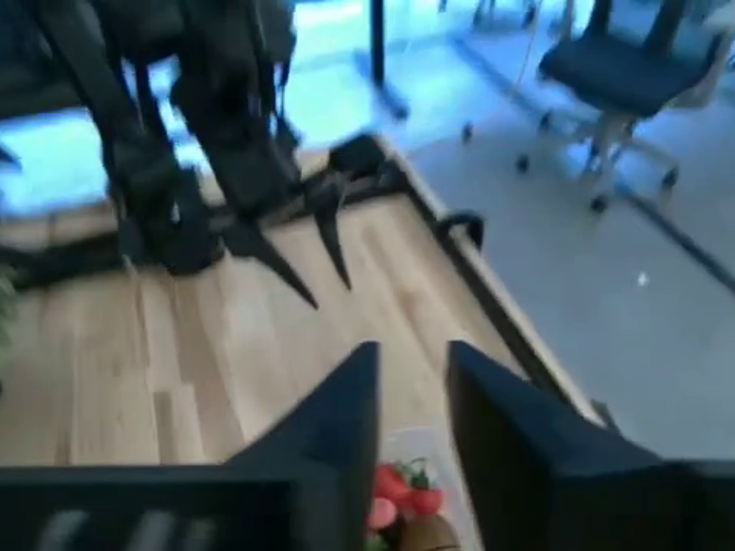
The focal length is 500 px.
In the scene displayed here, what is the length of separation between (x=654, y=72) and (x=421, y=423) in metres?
2.034

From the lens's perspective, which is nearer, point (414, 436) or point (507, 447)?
point (507, 447)

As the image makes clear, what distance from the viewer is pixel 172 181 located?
2.021 ft

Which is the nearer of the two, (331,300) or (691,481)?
(691,481)

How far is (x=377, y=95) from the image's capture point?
2.796 meters

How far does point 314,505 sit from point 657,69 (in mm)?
2418

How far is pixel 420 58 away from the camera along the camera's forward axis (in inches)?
120.99

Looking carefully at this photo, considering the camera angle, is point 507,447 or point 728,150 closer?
point 507,447

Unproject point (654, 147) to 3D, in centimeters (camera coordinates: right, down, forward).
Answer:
(131.0, -58.4, 224.6)

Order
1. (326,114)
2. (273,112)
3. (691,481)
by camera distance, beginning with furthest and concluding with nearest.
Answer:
(326,114)
(273,112)
(691,481)

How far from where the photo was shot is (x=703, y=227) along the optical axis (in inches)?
80.69

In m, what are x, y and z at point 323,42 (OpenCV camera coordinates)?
(-0.282, -1.505, 3.179)

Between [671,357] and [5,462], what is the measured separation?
177.8 cm

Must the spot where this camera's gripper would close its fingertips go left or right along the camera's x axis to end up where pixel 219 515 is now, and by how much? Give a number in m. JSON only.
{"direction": "left", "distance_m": 0.021}

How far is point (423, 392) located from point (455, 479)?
10.2 cm

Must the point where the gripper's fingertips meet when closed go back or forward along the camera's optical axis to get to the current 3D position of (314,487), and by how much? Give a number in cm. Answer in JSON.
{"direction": "back", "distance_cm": 6.5}

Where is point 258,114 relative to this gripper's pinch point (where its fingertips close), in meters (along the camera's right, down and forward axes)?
(-0.093, -0.142, 0.267)

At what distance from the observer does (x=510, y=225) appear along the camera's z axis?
2058 mm

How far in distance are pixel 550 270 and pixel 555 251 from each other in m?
0.105

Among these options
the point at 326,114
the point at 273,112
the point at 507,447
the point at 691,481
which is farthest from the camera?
the point at 326,114

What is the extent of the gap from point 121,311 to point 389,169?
18.14 inches

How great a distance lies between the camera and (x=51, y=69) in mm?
839

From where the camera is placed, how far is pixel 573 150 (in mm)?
2417

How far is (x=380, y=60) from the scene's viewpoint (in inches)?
113.99

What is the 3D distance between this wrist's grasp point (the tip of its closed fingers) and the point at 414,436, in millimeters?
452

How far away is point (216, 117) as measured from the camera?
1.261 feet

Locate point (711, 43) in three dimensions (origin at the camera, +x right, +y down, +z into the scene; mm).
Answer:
(1336, -902, 1911)
